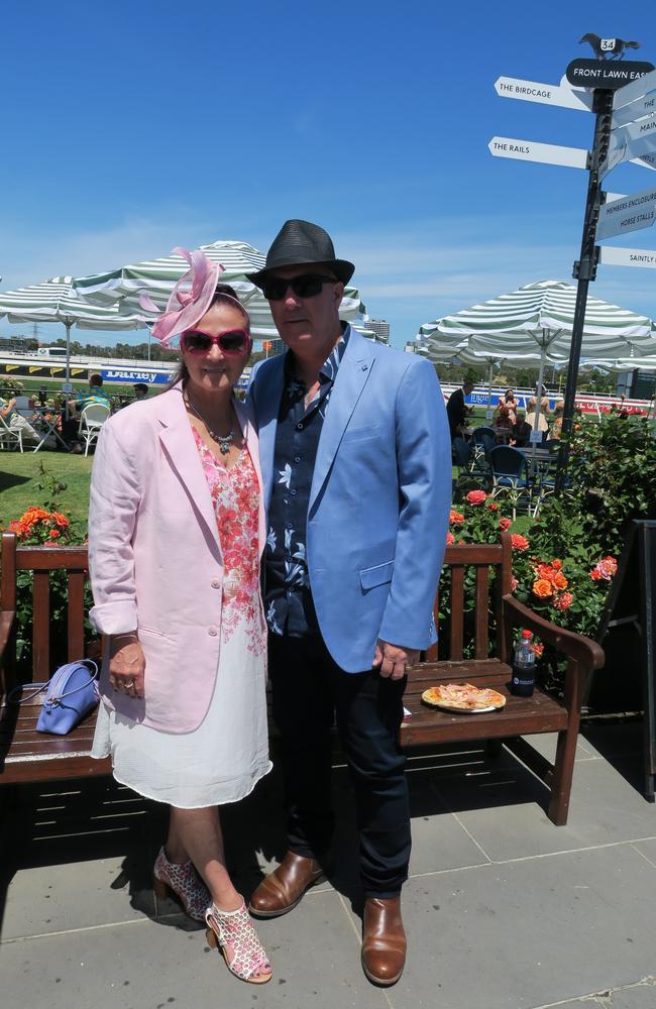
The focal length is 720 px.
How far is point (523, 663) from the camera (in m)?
2.988
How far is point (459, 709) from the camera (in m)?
2.775
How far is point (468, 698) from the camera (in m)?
2.857
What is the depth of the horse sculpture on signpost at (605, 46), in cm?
429.3
